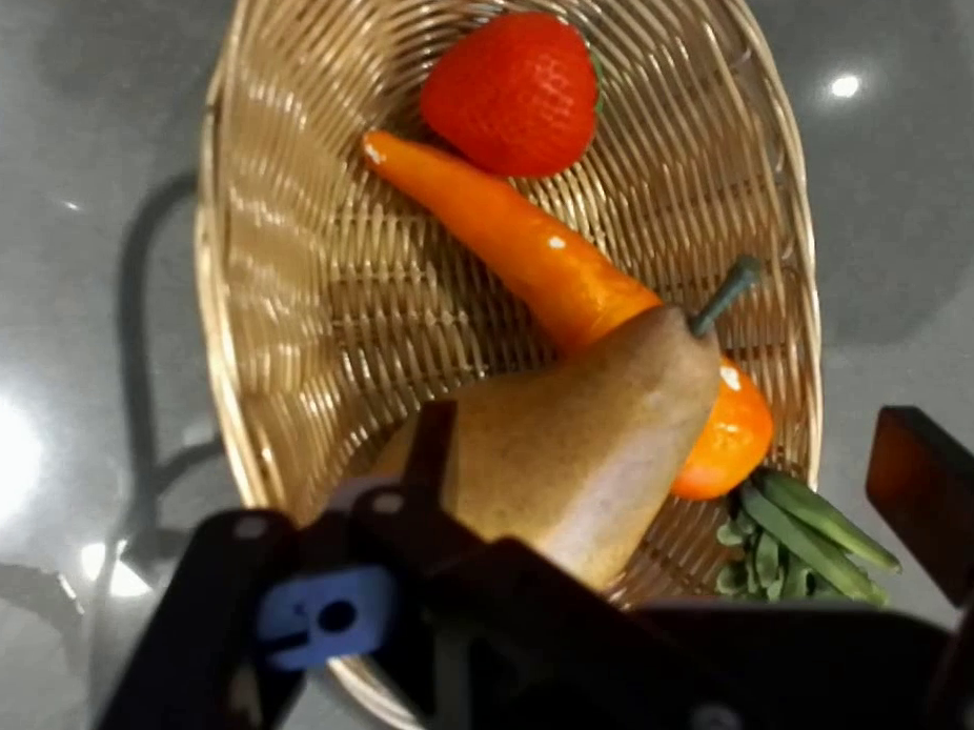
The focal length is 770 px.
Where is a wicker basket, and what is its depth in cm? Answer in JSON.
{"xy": [274, 237], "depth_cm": 19.2}
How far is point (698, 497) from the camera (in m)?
0.21
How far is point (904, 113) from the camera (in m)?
0.30
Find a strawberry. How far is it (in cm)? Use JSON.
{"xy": [515, 94], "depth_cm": 19.6}
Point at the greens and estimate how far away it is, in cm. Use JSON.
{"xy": [799, 545], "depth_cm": 20.4}
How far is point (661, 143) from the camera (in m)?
0.23
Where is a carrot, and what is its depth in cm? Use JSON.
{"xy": [505, 220], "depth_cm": 21.0}
